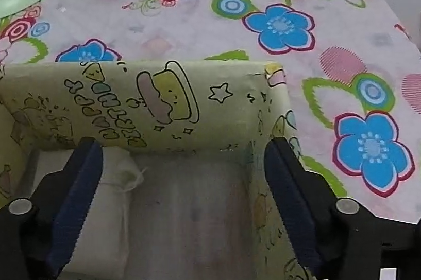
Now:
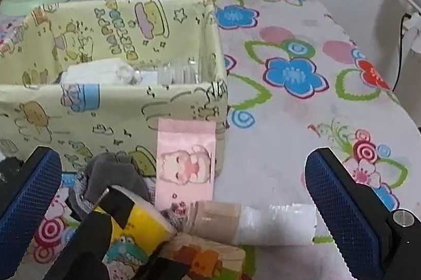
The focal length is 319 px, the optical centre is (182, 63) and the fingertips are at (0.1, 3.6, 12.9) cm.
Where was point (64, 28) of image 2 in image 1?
[21, 102]
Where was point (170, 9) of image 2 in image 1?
[203, 84]
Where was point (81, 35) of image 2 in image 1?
[50, 114]
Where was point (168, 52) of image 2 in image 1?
[197, 139]
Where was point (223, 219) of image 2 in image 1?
out of view
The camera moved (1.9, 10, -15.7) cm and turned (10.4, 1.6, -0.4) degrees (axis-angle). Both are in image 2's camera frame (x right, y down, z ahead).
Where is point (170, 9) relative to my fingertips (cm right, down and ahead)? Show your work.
In image 1: (203, 84)
Lens distortion: small
Corrected for the turn = (203, 84) rotated by (-10.4, -1.6, 0.4) degrees = (194, 144)
Disparity in y = 144 - 9 = 135 px
Pixels from centre = 144 - 63 = 81 px
Depth = (focal length * move down - pixels from centre * move ahead) / disparity = (319 * 10 - 81 * (-15.7)) / 135 = (3190 - (-1271.7)) / 135 = 4461.7 / 135 = 33.0 cm
Right of the camera = (x - centre x) * depth / focal length = (170 - 182) * 33.0 / 319 = -1.2 cm
Down from the camera = (y - centre y) * depth / focal length = (9 - 63) * 33.0 / 319 = -5.6 cm
From the fingertips = (right, down, depth) - fingertips = (-1.2, -5.6, 33.0) - (0.1, 3.6, 12.9) = (-1.3, -9.2, 20.1) cm
Would closing now pinch that exact spot? no
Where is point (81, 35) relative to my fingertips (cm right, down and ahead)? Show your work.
In image 1: (50, 114)
Lens distortion: noticeable, but triangulation still works here
Corrected for the turn = (50, 114) rotated by (-10.4, -1.6, 0.4) degrees = (32, 176)
Disparity in y = 176 - 35 = 141 px
Pixels from centre = 176 - 63 = 113 px
Depth = (focal length * move down - pixels from centre * move ahead) / disparity = (319 * 10 - 113 * (-15.7)) / 141 = (3190 - (-1774.1)) / 141 = 4964.1 / 141 = 35.2 cm
Right of the camera ~ -11.6 cm
Down from the camera ~ -3.2 cm
From the fingertips = (right, down, depth) - fingertips = (-11.6, -3.2, 35.2) - (0.1, 3.6, 12.9) = (-11.7, -6.8, 22.3) cm
Would closing now pinch that exact spot? no
